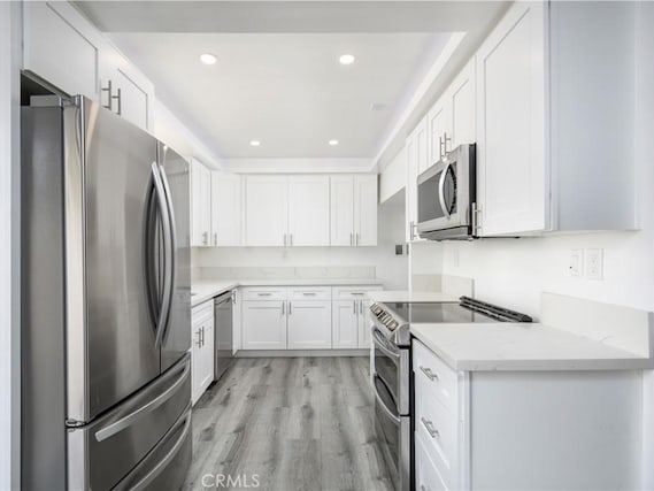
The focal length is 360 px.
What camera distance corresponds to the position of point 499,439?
1.17 m

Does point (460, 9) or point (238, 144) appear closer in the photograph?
point (460, 9)

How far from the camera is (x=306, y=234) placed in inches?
179

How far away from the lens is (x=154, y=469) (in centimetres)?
149

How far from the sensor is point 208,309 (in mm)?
3120

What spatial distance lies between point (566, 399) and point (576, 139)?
33.4 inches

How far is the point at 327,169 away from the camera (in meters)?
4.52

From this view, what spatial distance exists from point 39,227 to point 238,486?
1.61m

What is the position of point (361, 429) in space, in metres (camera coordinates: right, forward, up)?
(0.24, 2.52, -1.27)

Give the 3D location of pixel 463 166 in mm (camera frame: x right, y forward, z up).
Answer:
(644, 1729, 375)

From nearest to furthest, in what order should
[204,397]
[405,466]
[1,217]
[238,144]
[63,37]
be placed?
[1,217] < [63,37] < [405,466] < [204,397] < [238,144]

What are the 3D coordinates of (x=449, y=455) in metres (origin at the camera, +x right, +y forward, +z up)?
(0.41, 1.24, -0.71)

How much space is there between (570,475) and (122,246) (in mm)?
1688

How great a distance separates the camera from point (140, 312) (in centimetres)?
141

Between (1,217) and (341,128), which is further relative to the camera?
(341,128)

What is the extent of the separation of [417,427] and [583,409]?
0.66 metres

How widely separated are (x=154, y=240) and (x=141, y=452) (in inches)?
32.8

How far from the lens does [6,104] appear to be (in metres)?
1.11

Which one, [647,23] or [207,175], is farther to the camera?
[207,175]

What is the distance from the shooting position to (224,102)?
8.92ft

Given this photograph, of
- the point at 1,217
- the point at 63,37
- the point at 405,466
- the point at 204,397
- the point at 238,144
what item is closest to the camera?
the point at 1,217

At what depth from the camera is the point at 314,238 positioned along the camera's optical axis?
4.54 meters

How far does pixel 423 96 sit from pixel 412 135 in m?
0.50
